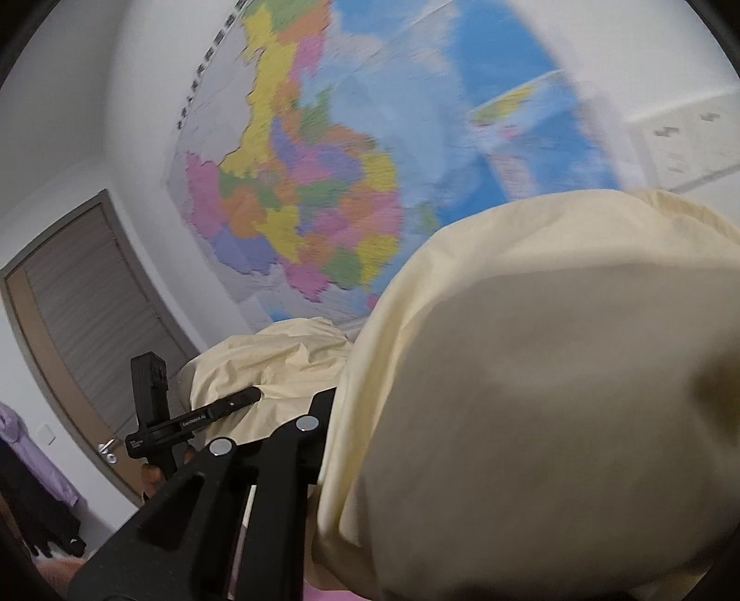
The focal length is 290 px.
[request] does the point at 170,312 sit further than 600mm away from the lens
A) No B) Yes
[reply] B)
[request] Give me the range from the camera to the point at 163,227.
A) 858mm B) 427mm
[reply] A)
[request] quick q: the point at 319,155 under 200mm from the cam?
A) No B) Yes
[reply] A)
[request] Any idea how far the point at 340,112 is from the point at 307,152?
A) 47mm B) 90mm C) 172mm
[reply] B)
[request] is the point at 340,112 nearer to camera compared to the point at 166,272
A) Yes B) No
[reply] A)
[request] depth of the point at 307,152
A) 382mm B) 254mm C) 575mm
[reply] A)
